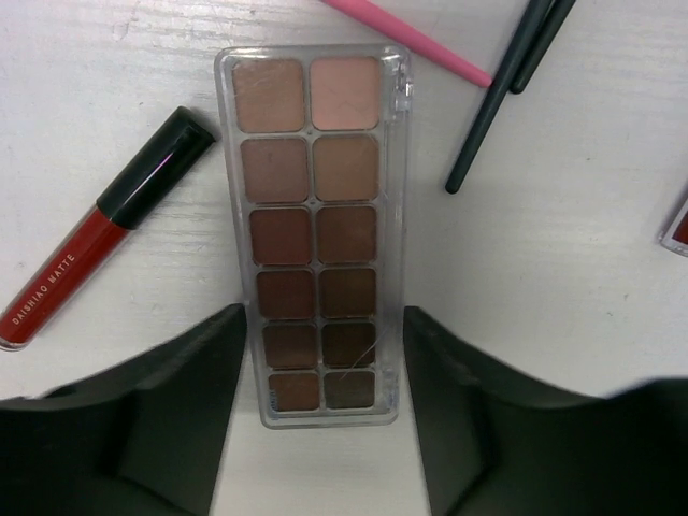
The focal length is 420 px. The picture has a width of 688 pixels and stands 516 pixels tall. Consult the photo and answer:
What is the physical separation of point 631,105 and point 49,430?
0.515ft

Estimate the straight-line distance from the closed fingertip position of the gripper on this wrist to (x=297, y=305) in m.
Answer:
0.01

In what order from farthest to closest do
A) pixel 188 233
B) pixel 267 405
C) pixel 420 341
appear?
pixel 267 405, pixel 188 233, pixel 420 341

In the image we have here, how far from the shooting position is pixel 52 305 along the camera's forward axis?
13.6cm

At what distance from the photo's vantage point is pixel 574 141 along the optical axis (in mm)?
127

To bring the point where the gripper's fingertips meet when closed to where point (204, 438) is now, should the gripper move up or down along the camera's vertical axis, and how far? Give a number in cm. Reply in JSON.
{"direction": "down", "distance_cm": 2.6}

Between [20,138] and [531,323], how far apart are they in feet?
0.58

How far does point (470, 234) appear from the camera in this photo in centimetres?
13.9

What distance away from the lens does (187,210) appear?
0.434ft

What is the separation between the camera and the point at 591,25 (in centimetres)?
11.4

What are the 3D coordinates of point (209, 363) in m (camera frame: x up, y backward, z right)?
(-0.025, -0.107, -0.033)

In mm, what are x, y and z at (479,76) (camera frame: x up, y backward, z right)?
(53, -117, 39)

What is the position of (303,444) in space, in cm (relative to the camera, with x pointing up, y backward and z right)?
(-7.6, -17.6, -1.5)

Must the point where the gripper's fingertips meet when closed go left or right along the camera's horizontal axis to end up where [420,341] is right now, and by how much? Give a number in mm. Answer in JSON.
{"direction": "right", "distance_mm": 27}

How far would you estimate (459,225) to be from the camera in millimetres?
137

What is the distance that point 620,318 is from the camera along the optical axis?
155 millimetres

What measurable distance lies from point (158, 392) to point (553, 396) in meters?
0.07

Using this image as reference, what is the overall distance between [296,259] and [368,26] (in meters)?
0.07

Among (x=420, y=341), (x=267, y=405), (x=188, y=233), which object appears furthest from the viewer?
(x=267, y=405)

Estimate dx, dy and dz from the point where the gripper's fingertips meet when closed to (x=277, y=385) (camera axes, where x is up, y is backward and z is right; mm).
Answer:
(-27, -4, -17)

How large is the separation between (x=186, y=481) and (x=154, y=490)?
0.055 ft

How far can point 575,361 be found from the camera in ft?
0.53

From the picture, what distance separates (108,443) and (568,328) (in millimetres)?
152

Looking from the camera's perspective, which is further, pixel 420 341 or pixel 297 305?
pixel 297 305

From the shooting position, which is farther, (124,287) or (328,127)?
(124,287)

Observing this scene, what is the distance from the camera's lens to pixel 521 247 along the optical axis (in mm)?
141
